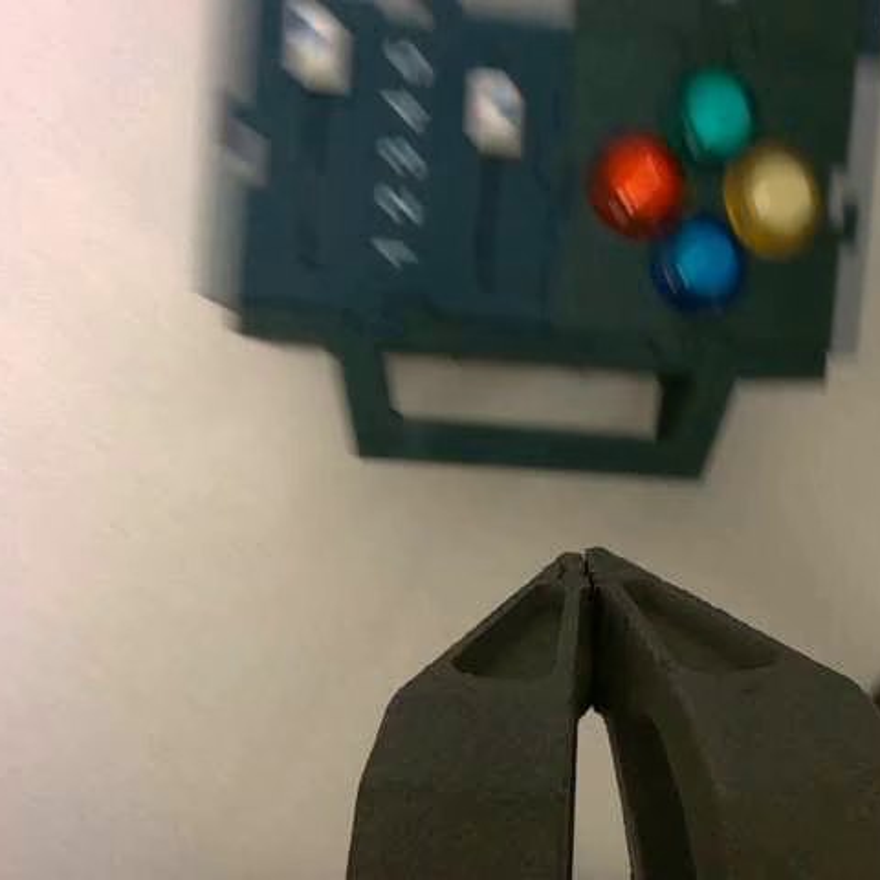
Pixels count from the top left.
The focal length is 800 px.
How wide should I open the fingers to get around the red button?
A: 30mm
B: 103mm
C: 56mm
Answer:
A
